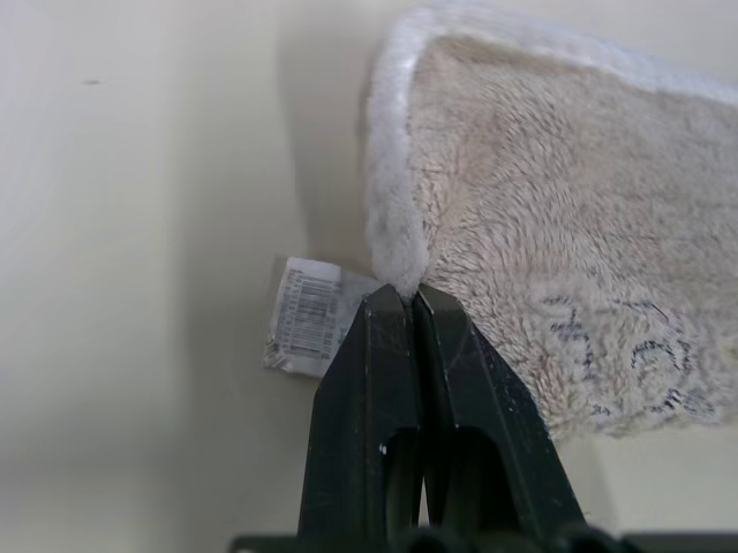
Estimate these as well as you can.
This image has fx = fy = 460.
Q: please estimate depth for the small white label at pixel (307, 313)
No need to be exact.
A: approximately 0.10 m
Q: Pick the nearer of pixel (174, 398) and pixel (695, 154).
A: pixel (174, 398)
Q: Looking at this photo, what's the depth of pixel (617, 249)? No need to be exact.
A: approximately 0.11 m
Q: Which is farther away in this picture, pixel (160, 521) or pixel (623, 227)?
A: pixel (623, 227)
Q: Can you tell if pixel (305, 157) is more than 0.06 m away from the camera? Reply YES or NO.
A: YES
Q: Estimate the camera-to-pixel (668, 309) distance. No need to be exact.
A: approximately 0.11 m
